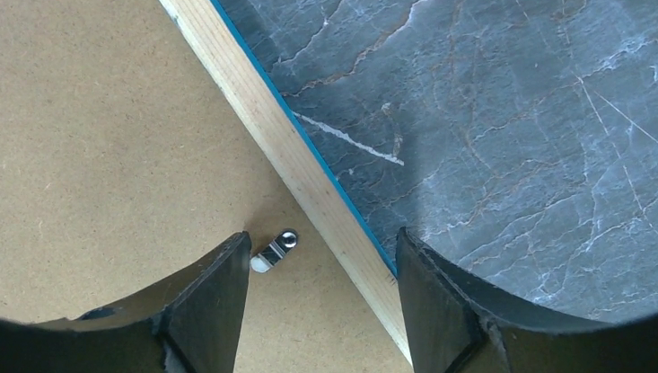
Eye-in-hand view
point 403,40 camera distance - 15 cm
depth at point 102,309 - 8 cm
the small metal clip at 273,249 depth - 15 cm
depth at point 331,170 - 16 cm
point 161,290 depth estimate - 9 cm
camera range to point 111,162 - 15 cm
